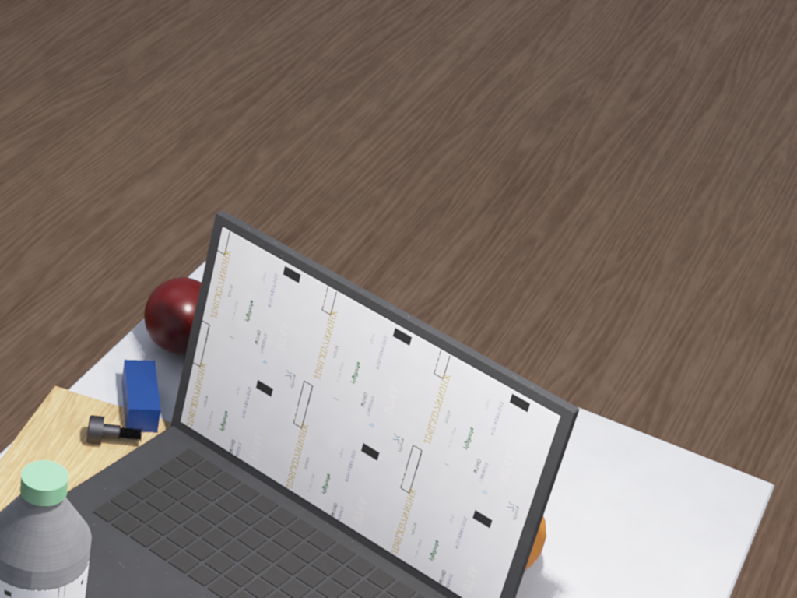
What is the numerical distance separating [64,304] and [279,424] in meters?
1.320

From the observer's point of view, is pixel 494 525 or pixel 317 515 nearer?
pixel 494 525

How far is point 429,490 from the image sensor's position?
1.358 metres

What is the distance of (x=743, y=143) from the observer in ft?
11.513

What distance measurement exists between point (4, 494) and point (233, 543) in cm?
18.1

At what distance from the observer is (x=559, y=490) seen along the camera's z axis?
5.021ft

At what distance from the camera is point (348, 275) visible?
288.0cm

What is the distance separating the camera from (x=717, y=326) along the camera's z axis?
2951mm

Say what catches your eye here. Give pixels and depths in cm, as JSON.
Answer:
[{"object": "block", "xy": [141, 395], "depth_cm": 149.6}]

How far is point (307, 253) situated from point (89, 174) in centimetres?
39.1

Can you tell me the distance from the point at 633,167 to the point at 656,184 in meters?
0.065

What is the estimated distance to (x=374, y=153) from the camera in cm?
321.9

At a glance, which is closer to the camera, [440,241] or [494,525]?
[494,525]

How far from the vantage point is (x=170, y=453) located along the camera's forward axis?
57.46 inches

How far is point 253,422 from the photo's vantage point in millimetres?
1437

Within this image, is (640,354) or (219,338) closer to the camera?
(219,338)

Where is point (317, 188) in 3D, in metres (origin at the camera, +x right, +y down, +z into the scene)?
(-0.137, -0.185, 3.082)

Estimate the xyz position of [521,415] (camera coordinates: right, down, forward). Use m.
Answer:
(0.086, 0.082, 1.292)
